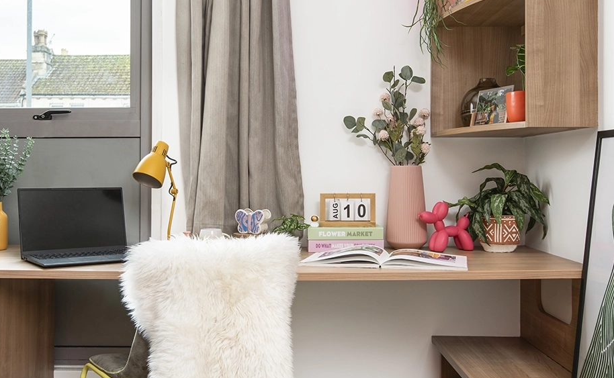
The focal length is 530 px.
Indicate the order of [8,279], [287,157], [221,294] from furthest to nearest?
1. [287,157]
2. [8,279]
3. [221,294]

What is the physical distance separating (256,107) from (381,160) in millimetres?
536

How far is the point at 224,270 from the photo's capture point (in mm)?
1346

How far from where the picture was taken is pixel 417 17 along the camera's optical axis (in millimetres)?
2122

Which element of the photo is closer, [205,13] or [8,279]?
[8,279]

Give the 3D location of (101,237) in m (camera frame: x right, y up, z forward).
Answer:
(-0.77, -0.18, 1.90)

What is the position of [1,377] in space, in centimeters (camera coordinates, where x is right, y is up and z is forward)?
(-98, -60, 160)

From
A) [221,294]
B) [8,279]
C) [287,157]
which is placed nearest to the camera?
[221,294]

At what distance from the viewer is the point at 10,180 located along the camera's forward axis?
1.91 m

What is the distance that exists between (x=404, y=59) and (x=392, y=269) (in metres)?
0.92

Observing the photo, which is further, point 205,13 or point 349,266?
point 205,13

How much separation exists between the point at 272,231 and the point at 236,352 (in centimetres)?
72

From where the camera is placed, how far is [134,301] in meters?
1.35

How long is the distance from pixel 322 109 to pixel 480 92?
58cm

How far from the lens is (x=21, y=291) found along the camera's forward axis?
1.73 m

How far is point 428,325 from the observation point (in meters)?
2.17

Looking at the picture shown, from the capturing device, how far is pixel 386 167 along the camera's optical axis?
6.98ft

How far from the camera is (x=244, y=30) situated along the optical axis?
78.3 inches

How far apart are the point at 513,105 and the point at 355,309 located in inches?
37.9

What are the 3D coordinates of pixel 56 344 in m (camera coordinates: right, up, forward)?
(-1.03, -0.64, 2.09)

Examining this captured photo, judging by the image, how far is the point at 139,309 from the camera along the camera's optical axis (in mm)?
1341

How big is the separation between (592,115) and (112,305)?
1.84 meters

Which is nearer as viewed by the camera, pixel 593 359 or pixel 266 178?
pixel 593 359
